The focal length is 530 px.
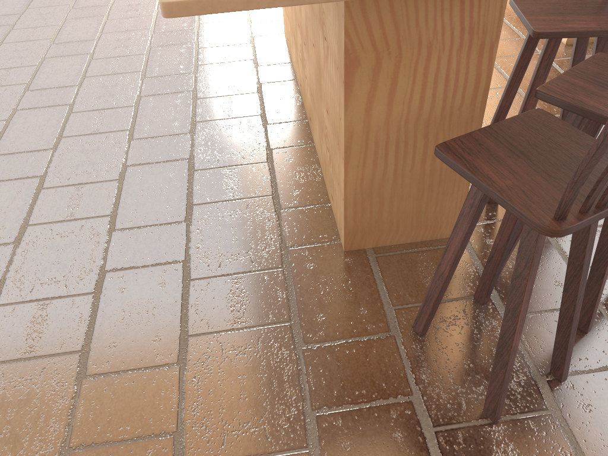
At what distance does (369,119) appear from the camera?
6.33ft

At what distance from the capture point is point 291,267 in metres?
2.31

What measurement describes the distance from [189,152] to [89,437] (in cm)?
169

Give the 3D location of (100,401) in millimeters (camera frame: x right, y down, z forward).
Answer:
(-726, 619, 1875)

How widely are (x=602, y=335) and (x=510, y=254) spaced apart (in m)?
0.44

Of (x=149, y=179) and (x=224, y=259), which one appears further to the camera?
(x=149, y=179)

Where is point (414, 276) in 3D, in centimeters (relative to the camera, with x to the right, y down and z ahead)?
(47, 21, 224)

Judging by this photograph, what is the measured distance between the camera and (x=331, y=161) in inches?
94.5

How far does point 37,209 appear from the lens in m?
2.71

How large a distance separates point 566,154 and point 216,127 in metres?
2.24

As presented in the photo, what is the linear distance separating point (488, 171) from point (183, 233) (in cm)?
157

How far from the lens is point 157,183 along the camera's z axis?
9.27 ft

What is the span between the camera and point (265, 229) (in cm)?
251

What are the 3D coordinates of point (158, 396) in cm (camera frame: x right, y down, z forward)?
(-52, 60, 188)

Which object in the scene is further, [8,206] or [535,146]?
[8,206]

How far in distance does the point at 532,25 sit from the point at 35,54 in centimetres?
375

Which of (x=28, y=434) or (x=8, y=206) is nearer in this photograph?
(x=28, y=434)

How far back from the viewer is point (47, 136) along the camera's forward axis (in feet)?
10.6

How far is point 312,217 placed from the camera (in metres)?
2.56

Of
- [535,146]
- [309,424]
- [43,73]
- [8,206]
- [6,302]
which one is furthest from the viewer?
[43,73]

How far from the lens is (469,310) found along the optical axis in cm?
209

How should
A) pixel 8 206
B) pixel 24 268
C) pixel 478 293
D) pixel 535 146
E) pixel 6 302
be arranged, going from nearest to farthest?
pixel 535 146 < pixel 478 293 < pixel 6 302 < pixel 24 268 < pixel 8 206

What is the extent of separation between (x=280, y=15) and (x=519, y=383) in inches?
146
